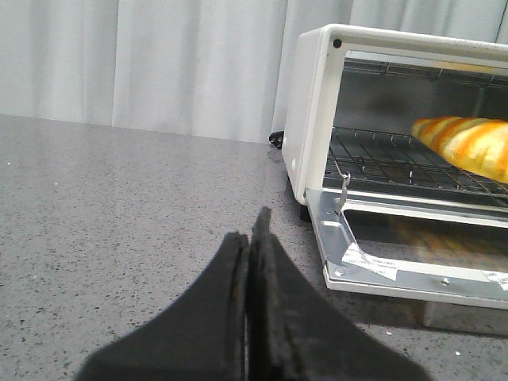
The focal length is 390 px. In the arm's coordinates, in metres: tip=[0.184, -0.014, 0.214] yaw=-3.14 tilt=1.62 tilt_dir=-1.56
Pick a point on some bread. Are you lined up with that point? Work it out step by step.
Bread: pixel (471, 143)
Where the gripper would land, going straight down: (253, 285)
Offset right in the picture ≈ 0.221 m
Offset up in the picture ≈ 0.280 m
Picture right, in the arm's axes = (cos(yaw), sin(yaw)) = (cos(-3.14), sin(-3.14)) = (-1.000, -0.002)
Picture up, in the arm's axes = (-sin(yaw), cos(yaw)) = (0.002, -1.000)
Move = offset right × picture right + offset up × picture up = 0.221 × (-1.000, -0.002) + 0.280 × (0.002, -1.000) = (-0.220, -0.280) m
New position = tip + move = (0.184, -0.014) + (-0.220, -0.280) = (-0.036, -0.294) m
Distance to move = √((-0.220)² + (-0.280)²) = 0.356 m
Lined up (within 0.02 m)? 0.356 ≥ 0.02, so no
